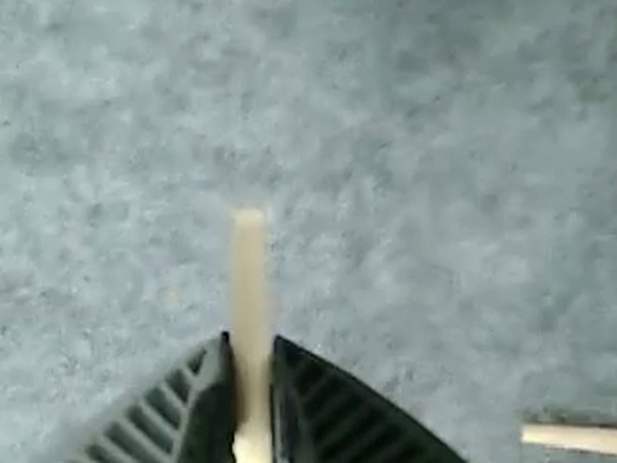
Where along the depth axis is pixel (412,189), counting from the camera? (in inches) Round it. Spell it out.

eight inches

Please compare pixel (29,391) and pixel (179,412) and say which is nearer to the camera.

pixel (179,412)

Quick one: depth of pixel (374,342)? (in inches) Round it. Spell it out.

eight inches

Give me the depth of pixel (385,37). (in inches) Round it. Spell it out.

seven inches

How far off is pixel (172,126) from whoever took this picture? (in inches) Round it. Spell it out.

eight inches

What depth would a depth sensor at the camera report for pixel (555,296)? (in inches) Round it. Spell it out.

eight inches

